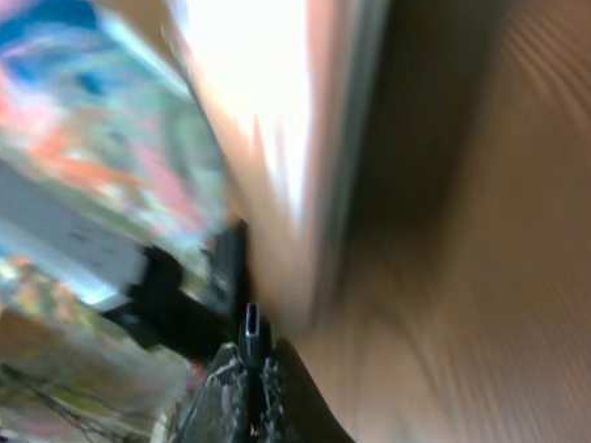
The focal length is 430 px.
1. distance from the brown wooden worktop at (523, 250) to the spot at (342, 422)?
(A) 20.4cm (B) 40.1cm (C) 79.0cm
A
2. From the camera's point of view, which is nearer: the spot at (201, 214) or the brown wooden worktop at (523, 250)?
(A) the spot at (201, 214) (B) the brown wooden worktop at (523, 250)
B
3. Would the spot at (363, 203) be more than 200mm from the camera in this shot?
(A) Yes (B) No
A
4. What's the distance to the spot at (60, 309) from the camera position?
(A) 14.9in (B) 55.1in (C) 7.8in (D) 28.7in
B
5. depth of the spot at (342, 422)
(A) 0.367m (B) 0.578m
A
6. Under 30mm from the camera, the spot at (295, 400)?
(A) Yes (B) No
B
